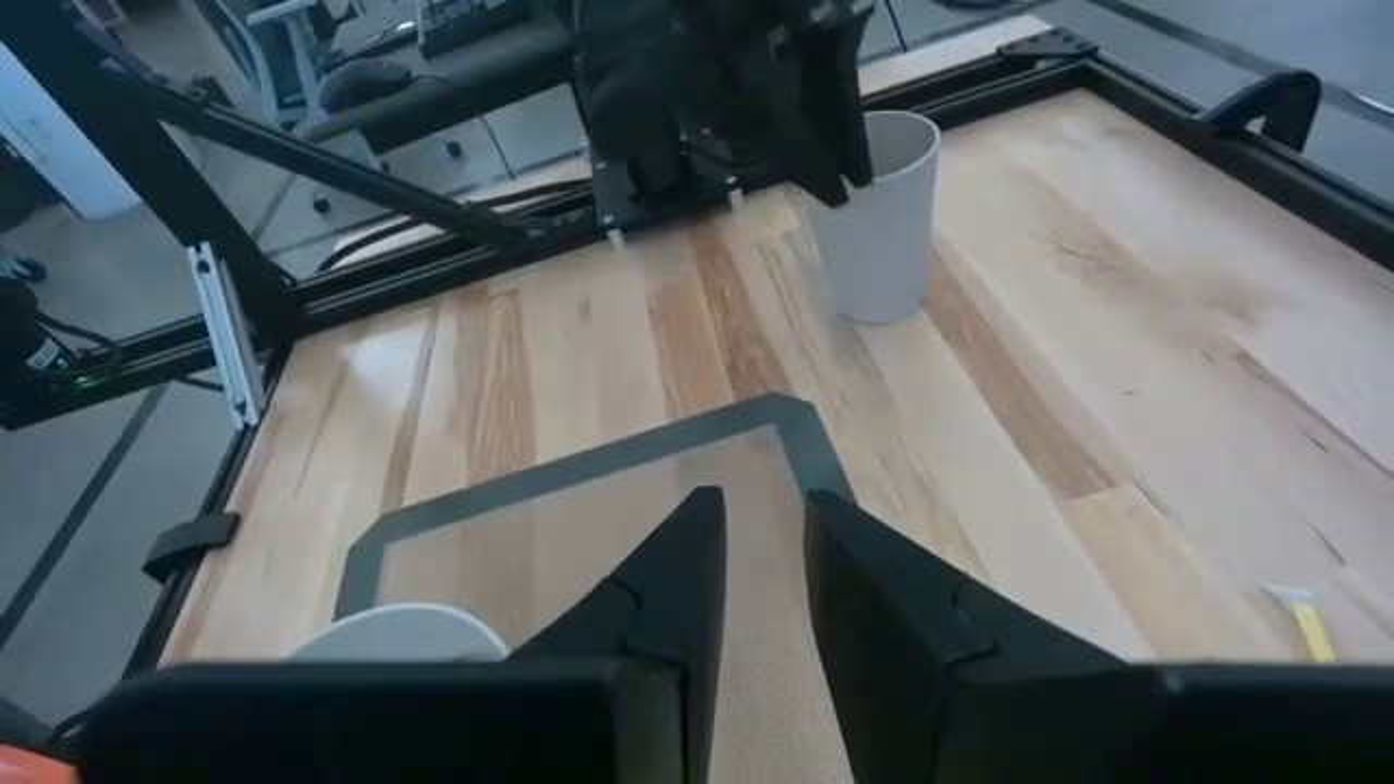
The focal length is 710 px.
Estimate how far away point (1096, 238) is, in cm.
45.3
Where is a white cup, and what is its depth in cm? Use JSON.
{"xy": [881, 207], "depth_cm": 37.0}
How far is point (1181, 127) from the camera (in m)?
0.494
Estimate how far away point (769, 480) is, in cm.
38.5
